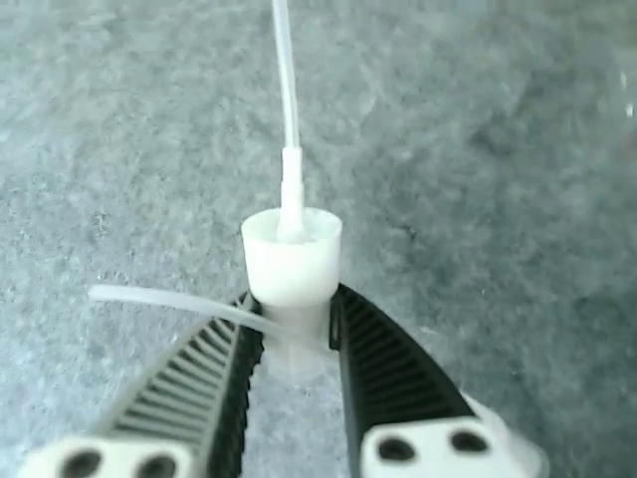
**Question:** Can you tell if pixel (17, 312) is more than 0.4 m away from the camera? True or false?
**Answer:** False

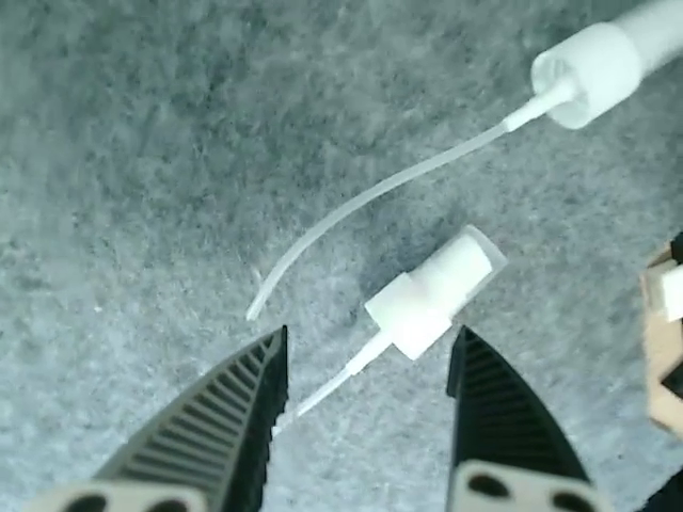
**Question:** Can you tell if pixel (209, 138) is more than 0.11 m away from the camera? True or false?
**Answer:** True

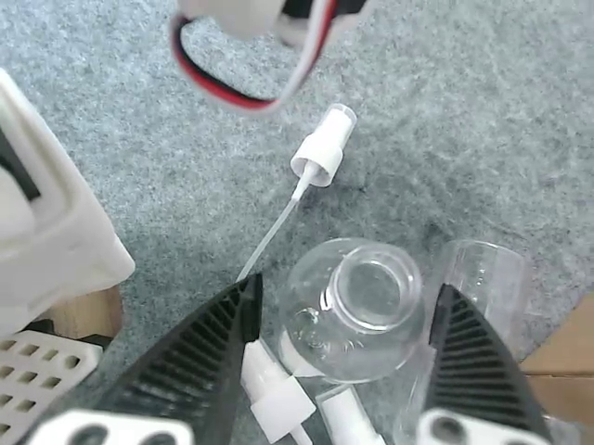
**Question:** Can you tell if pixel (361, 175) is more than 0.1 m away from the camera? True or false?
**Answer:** True

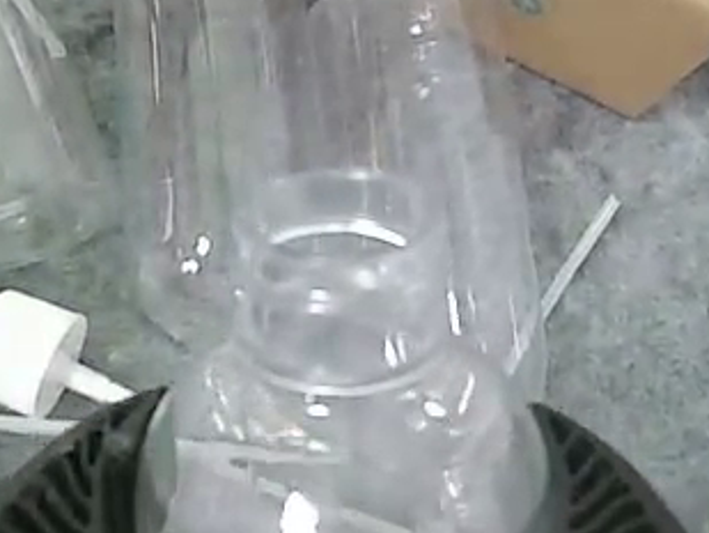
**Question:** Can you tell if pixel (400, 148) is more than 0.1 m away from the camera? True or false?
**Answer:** True

